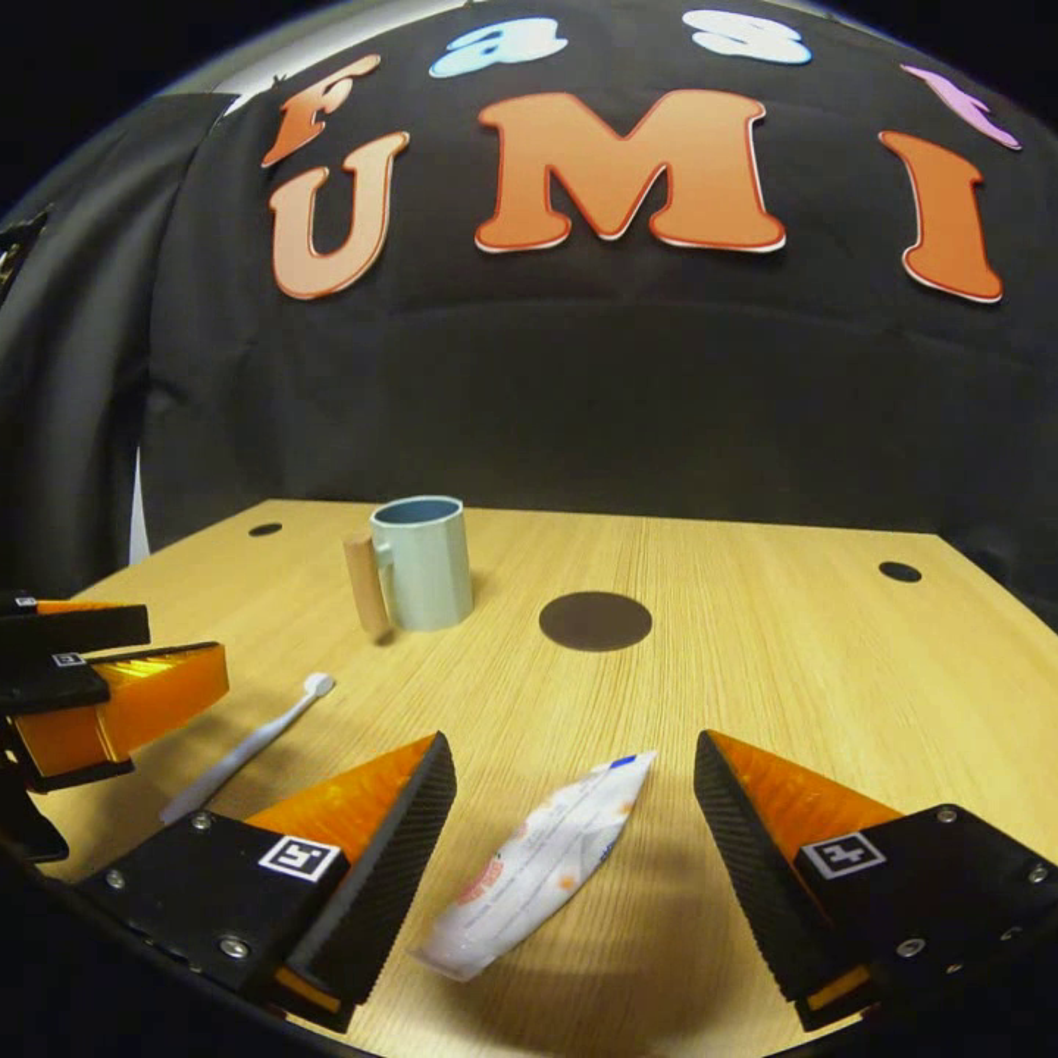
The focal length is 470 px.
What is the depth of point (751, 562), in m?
0.412
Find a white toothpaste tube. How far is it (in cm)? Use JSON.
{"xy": [541, 864], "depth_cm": 13.7}
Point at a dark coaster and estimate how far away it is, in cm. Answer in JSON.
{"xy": [587, 619], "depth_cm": 33.1}
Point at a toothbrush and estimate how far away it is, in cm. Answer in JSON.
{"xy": [325, 681], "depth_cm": 24.9}
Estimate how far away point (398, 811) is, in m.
0.092
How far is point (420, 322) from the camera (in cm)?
48.4
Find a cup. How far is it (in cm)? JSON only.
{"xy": [410, 553], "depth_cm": 29.1}
